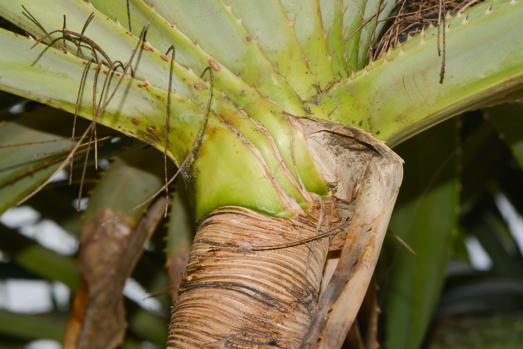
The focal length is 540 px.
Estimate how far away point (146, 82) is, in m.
0.261
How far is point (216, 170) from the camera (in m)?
0.261
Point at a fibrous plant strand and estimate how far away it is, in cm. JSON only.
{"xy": [93, 122], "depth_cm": 25.6}
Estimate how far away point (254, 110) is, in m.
0.262
